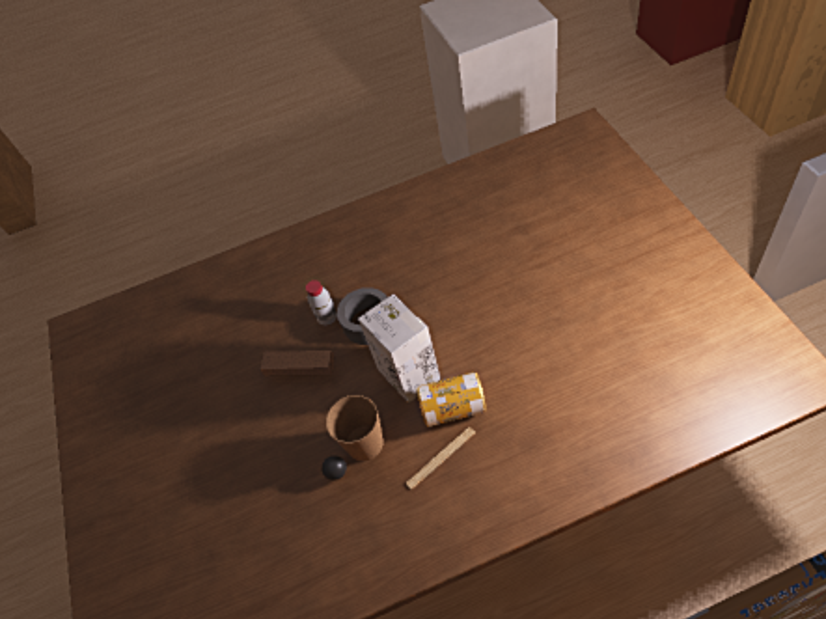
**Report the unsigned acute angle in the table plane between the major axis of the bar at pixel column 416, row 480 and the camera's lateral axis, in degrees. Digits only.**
41

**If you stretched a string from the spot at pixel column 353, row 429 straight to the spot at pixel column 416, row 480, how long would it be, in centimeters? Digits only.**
15

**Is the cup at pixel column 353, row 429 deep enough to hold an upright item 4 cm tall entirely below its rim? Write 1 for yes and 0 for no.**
1

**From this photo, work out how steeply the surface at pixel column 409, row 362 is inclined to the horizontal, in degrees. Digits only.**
90

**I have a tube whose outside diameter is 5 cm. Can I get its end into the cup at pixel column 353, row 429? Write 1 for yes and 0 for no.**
1

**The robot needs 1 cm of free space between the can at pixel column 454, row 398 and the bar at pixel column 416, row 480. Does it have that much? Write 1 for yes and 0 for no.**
1

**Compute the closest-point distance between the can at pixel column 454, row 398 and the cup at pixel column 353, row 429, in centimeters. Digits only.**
7

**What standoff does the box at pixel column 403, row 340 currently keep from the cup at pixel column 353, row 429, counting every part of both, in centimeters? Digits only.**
7

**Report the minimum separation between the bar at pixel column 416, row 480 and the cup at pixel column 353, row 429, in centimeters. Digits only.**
8

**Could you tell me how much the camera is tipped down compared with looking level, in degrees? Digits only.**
52

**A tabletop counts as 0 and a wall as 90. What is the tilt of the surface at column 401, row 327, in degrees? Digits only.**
0

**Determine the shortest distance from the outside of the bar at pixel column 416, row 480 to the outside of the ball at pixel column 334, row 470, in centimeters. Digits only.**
11

